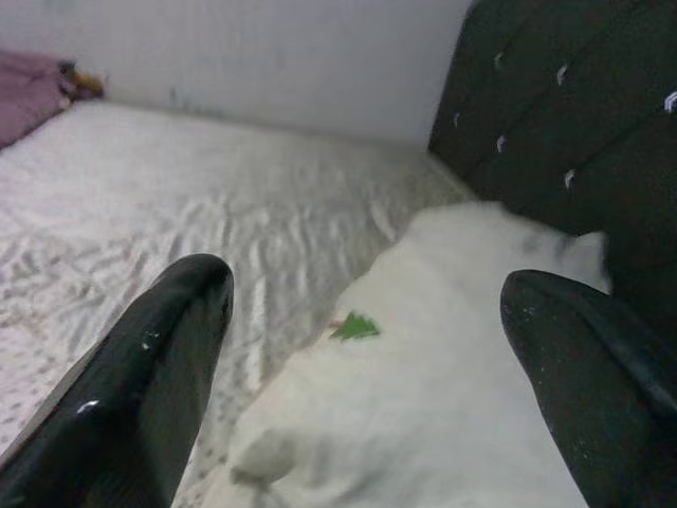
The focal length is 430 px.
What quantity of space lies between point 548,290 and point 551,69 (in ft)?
3.400

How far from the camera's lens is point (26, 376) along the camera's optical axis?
44.0 centimetres

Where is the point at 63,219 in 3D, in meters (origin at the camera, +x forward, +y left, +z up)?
(0.703, 0.458, 0.055)

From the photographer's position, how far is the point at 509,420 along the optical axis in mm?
315

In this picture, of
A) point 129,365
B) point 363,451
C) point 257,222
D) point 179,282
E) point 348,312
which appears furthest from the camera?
point 257,222

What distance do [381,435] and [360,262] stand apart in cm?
48.4

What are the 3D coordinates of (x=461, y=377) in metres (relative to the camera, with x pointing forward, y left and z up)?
(0.342, -0.093, -0.098)

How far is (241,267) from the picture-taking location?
68.9 cm

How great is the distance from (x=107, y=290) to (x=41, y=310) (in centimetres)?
7.6

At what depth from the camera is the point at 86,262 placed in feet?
2.026

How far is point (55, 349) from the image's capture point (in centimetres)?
47.7

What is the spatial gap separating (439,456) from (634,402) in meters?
0.270

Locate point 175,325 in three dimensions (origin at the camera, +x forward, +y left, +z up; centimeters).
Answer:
(7.0, 2.7, -1.2)

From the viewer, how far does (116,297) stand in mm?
568

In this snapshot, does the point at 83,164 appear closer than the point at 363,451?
No

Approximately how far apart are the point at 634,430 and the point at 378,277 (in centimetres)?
42.3

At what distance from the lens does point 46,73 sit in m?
1.189

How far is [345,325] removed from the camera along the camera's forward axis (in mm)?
407

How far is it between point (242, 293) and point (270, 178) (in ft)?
1.527

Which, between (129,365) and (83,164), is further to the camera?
(83,164)

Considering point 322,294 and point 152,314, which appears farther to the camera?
point 322,294

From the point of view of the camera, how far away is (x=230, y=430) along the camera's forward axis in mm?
436

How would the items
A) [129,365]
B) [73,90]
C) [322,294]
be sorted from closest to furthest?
[129,365] → [322,294] → [73,90]
